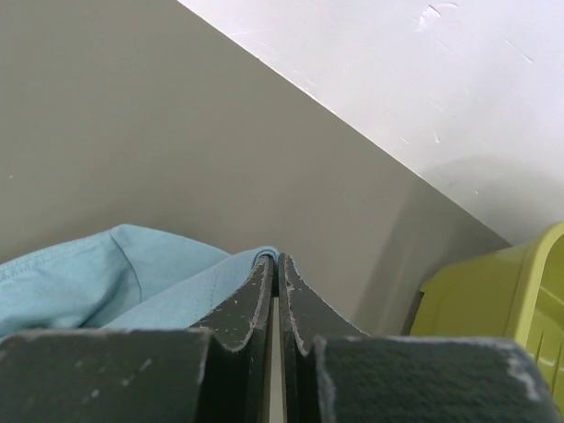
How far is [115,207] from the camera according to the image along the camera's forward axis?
1.106 feet

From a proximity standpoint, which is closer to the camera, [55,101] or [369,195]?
[55,101]

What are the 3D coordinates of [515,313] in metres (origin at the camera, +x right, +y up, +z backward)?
(0.169, -0.074, -0.257)

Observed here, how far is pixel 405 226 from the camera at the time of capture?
1.435 ft

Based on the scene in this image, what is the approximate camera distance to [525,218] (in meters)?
0.437

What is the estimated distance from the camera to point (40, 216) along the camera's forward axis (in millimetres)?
315

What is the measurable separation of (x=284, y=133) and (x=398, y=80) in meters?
0.134

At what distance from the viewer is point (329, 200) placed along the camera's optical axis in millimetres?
413

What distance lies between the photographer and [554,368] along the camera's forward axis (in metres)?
0.433

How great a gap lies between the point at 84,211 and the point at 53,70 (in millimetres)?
148

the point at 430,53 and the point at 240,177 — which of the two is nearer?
the point at 430,53

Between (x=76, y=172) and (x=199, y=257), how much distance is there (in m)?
0.143

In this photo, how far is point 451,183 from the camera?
0.449m

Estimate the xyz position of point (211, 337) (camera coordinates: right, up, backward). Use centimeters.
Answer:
(-0.7, -1.2, -3.4)

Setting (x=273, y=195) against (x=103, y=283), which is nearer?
(x=103, y=283)

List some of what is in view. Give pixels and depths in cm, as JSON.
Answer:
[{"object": "cloth", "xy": [102, 274], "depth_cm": 28.6}]

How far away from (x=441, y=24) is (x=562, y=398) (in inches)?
17.77

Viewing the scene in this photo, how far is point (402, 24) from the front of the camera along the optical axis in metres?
0.319
